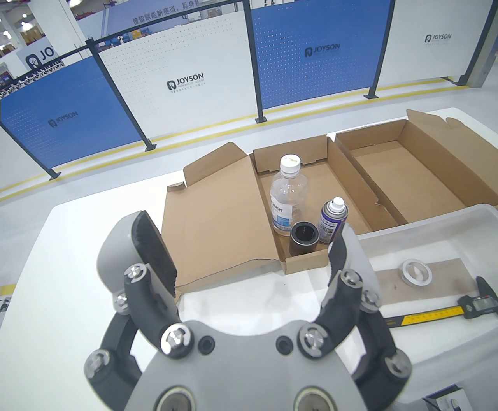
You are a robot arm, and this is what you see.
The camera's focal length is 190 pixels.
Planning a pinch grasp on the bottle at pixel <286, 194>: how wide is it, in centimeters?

It's about 5.9cm across.

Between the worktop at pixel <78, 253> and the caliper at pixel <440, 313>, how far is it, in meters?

It comes to 0.796m.

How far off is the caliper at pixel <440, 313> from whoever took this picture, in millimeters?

It's roughly 271mm from the lens.

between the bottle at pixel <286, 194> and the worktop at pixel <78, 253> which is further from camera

The worktop is more distant.

